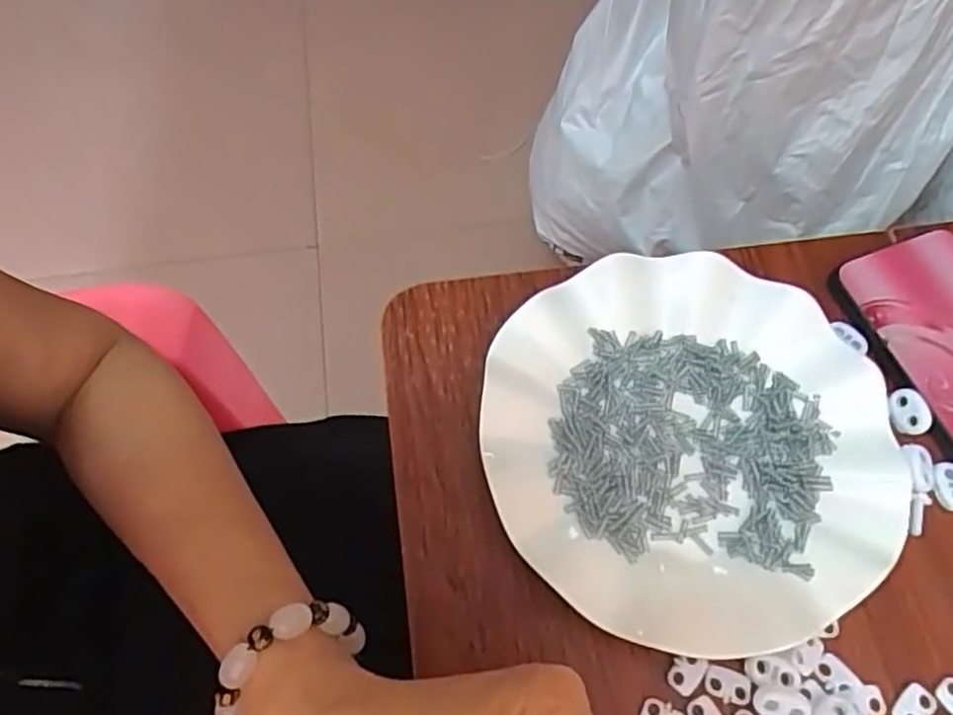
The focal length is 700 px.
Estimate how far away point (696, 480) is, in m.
0.313
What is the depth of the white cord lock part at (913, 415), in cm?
34.2
